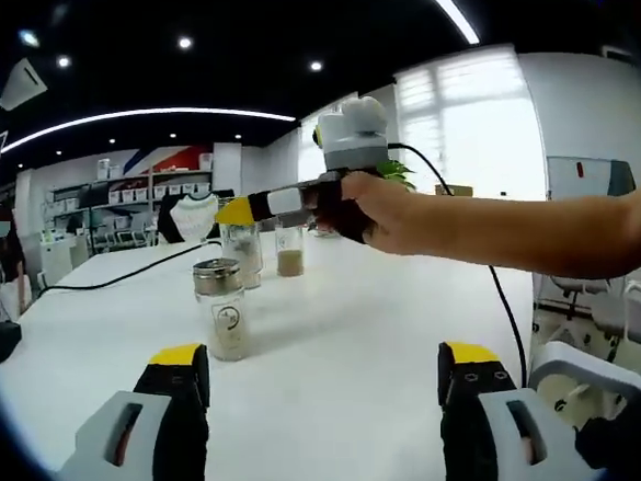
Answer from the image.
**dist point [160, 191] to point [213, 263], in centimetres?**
499.6 cm

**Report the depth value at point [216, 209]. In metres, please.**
1.148 m

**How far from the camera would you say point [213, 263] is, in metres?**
0.185 m

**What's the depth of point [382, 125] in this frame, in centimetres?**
19.6 cm

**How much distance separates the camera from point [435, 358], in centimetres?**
16.9 cm

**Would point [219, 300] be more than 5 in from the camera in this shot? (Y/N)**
Y

